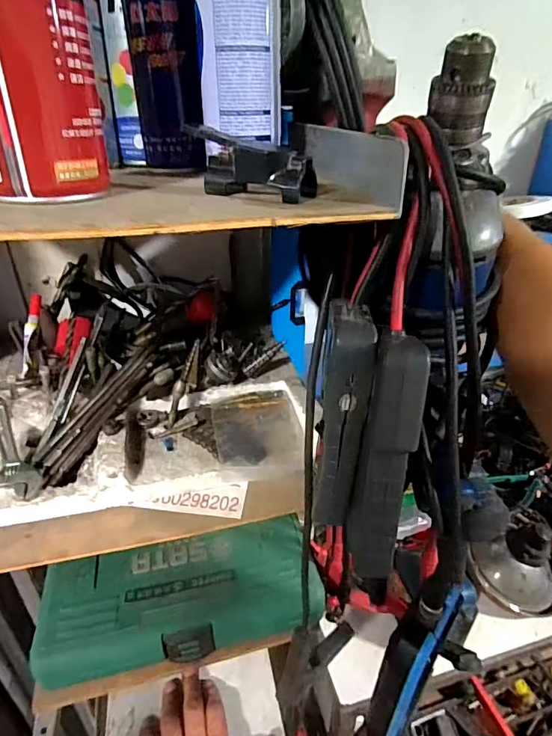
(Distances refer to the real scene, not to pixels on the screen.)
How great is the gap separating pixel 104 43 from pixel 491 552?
2.470 ft

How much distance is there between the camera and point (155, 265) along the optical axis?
19.41 inches

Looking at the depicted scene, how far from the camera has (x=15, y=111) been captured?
0.710ft

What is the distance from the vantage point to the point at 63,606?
0.454 m

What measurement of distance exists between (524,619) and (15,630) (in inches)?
27.10

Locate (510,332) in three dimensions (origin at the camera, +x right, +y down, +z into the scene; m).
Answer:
(0.159, -0.024, 0.312)

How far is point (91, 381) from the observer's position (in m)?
0.405

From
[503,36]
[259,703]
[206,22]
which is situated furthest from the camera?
[503,36]

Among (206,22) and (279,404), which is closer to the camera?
(206,22)

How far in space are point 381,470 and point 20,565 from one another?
0.797 ft

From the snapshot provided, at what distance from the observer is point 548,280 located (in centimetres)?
29.0

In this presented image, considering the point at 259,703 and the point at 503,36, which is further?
the point at 503,36

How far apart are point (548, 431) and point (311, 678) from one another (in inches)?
13.33

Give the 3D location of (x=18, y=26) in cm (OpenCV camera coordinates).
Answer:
(-11.7, -15.6, 20.9)

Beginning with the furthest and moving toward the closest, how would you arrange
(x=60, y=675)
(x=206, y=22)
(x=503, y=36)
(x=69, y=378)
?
1. (x=503, y=36)
2. (x=60, y=675)
3. (x=69, y=378)
4. (x=206, y=22)

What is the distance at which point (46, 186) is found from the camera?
23.9 cm

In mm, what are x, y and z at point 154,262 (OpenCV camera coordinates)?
(-130, -113, 492)

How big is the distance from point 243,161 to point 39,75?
105mm

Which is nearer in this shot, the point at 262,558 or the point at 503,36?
the point at 262,558

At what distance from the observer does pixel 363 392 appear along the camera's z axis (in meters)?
0.257

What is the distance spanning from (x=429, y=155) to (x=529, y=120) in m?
0.722

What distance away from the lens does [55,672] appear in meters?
0.435

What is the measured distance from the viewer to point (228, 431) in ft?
1.229
